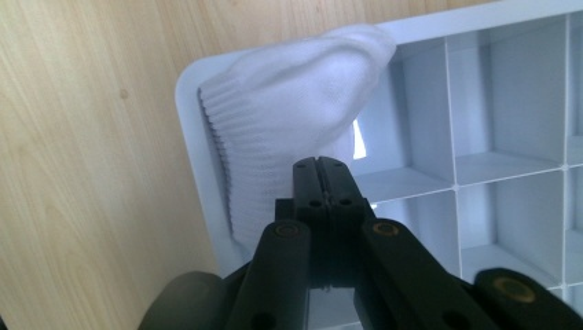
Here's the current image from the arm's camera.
Query: in the picture how much farther away the spot at (154, 264) is than the divided box at (508, 83)
Result: About 3.6 cm
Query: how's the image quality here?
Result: It's somewhat soft and grainy, with the gripper showing up very dark.
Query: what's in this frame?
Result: A dark gripper is over a pale divided tray on a light wood-grain surface, with a white ribbed sock-like item lying in the tray's corner.
Query: Length of the straight line joining the spot at (538, 99) and the spot at (154, 264)?
Result: About 27.6 cm
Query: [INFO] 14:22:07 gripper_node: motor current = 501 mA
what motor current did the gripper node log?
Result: 501 mA
